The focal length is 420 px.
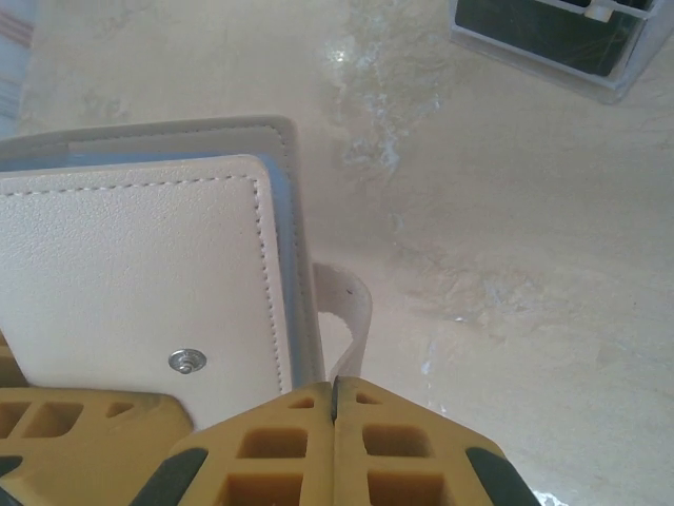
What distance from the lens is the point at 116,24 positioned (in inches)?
17.57

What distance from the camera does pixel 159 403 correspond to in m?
0.109

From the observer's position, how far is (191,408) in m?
0.113

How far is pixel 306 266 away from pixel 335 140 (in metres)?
0.204

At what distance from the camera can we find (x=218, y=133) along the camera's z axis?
9.7cm

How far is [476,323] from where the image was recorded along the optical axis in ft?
0.756

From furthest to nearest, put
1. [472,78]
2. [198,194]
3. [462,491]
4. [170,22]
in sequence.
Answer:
[170,22]
[472,78]
[198,194]
[462,491]

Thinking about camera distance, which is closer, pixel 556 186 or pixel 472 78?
pixel 556 186

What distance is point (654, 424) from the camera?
187mm

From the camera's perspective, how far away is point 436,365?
0.239 metres

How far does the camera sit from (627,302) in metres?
0.197

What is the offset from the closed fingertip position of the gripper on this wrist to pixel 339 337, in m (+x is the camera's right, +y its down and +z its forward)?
(0.003, 0.023, 0.177)

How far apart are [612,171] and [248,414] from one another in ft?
0.704

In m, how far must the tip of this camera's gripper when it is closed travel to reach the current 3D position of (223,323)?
0.031

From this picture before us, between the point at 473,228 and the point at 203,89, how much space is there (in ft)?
0.872

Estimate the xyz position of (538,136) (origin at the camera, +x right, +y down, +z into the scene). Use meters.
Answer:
(0.111, -0.062, 0.225)

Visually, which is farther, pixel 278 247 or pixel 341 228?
pixel 341 228

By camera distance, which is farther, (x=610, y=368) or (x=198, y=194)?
(x=610, y=368)

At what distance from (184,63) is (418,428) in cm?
40.1

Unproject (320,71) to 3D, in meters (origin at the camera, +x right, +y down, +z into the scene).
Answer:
(-0.010, -0.131, 0.303)

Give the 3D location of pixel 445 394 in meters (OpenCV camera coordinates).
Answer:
(0.063, 0.082, 0.234)

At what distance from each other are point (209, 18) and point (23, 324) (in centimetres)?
35.8

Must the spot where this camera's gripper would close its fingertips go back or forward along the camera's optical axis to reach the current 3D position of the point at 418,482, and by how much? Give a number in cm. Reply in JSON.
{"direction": "back", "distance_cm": 3.5}

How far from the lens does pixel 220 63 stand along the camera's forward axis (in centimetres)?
35.6

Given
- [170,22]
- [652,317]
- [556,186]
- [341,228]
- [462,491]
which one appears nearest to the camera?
[462,491]

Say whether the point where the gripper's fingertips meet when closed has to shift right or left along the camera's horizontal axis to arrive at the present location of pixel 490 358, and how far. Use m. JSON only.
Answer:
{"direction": "right", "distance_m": 0.084}

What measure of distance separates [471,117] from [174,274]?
0.692ft
